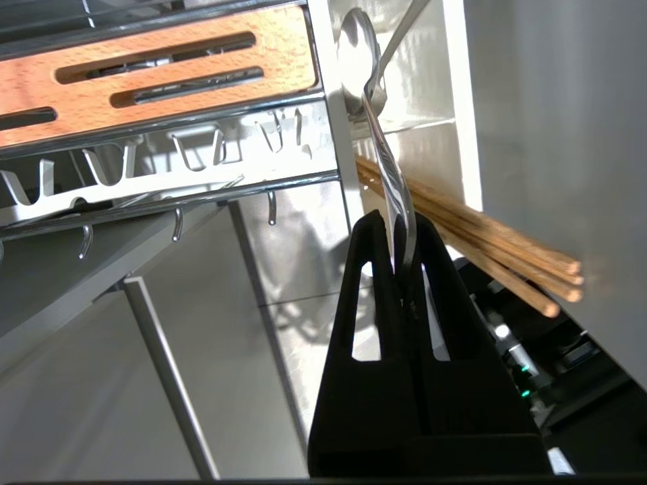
The camera is separated from the point at <151, 87> by 295 mm.
The camera is separated from the point at <334, 240> by 939 mm.
The camera is separated from the point at <138, 95> by 296 mm.
The camera is separated from the point at <199, 459> by 557 mm.
The camera is separated from the point at <327, 296> by 982 mm.
